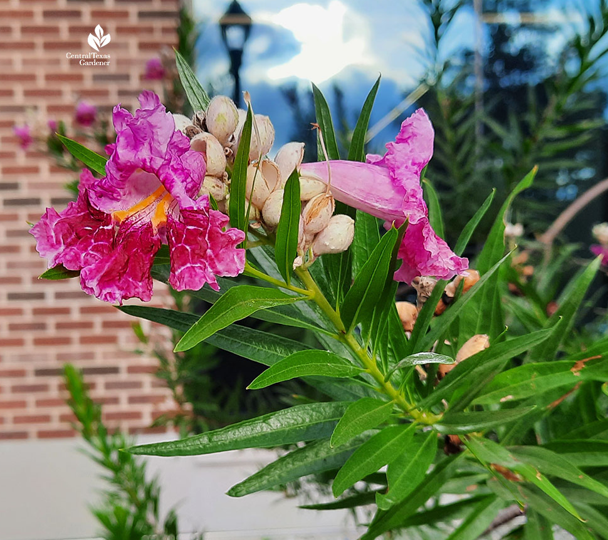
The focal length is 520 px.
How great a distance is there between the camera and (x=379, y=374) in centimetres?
28

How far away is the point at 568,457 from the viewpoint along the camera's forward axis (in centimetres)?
32

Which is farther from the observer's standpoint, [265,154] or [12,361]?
[12,361]

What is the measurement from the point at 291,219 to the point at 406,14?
203 centimetres

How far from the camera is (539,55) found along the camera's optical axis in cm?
193

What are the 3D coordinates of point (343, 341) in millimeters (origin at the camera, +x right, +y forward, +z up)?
(21, 272, -37)

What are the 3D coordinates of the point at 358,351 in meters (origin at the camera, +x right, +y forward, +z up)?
(0.03, 0.27, -0.04)

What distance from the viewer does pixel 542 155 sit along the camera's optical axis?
1134 millimetres

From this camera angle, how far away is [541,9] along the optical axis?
1915 millimetres

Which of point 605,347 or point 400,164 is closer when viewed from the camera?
point 400,164

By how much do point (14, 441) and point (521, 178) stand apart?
2.03 meters

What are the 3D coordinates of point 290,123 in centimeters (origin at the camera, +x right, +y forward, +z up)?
(-5, 200, 57)

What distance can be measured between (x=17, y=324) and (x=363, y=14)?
1.79m

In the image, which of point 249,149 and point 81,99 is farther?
point 81,99

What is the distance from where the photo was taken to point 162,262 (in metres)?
0.23

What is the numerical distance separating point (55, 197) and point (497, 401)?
2.01m

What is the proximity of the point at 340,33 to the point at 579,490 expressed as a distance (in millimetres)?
1934

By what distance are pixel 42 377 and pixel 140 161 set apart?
2.09 meters

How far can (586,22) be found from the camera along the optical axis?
2.89 ft

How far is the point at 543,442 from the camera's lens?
41 cm

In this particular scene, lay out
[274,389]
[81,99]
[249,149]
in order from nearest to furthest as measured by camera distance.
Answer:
[249,149] < [274,389] < [81,99]

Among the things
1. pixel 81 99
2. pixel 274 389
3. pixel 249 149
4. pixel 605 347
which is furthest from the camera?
pixel 81 99

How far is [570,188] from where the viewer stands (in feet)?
6.61
